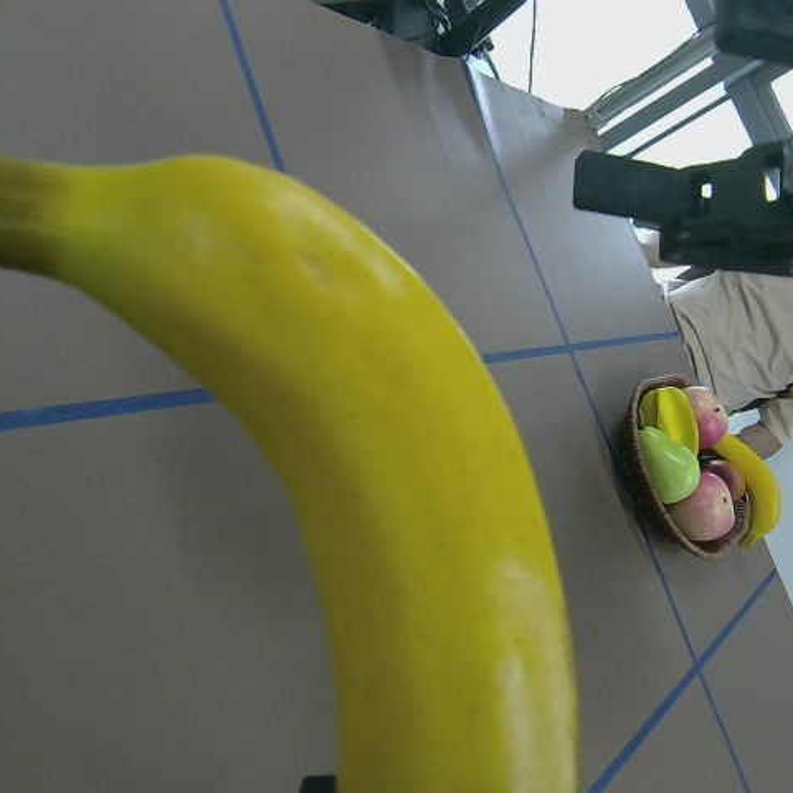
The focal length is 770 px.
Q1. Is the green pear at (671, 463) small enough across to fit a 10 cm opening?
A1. yes

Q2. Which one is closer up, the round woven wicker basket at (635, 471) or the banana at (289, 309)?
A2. Going with the banana.

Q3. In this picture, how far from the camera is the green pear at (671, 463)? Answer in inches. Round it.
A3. I'd estimate 35 in.

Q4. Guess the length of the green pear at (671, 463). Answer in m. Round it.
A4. That's around 0.08 m.

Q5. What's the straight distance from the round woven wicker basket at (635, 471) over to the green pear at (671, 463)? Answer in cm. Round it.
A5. Roughly 4 cm in a straight line.

